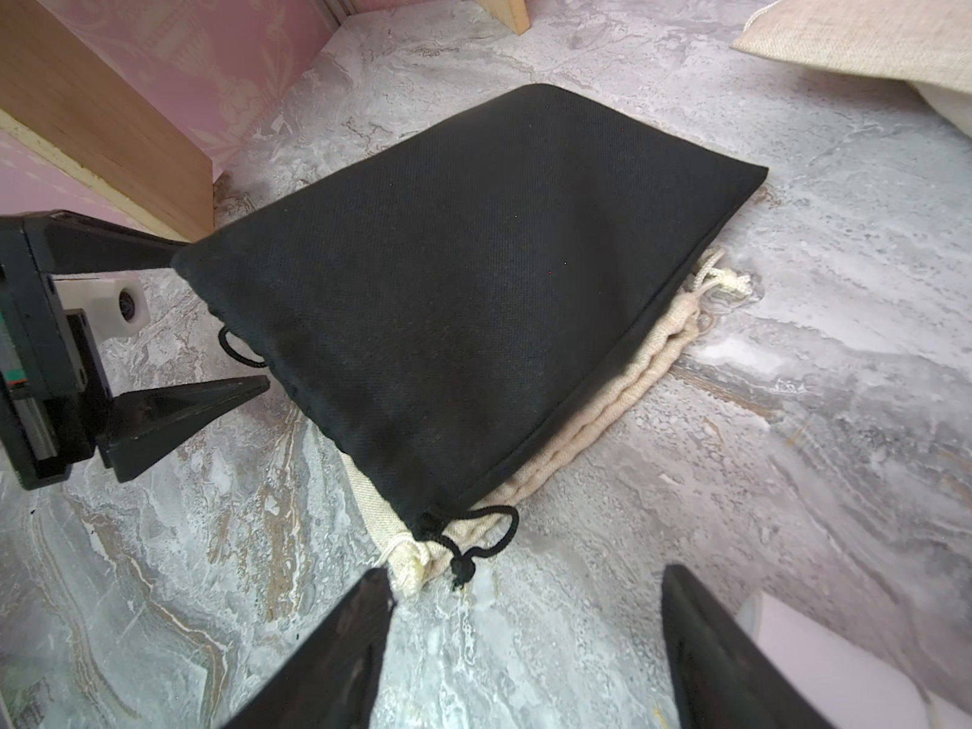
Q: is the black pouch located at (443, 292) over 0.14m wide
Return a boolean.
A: True
